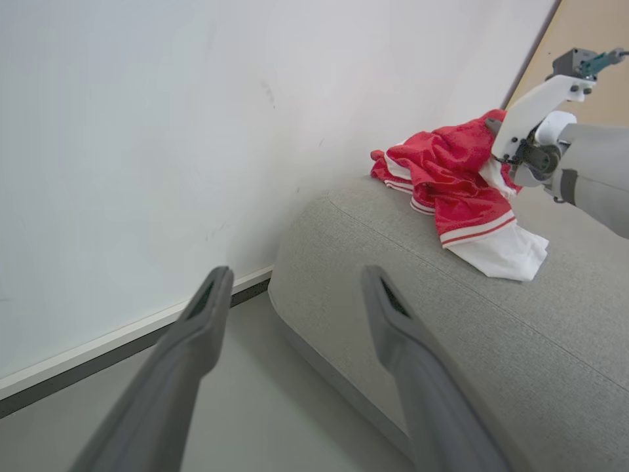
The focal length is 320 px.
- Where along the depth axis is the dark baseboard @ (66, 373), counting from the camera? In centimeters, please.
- 42.8 centimeters.
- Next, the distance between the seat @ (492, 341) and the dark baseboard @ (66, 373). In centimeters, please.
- 57.3 centimeters.
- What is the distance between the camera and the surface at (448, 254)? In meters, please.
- 0.413 meters.
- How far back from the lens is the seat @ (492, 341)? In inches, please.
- 14.1 inches.
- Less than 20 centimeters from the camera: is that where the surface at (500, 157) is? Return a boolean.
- False
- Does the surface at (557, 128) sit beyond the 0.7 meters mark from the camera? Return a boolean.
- False
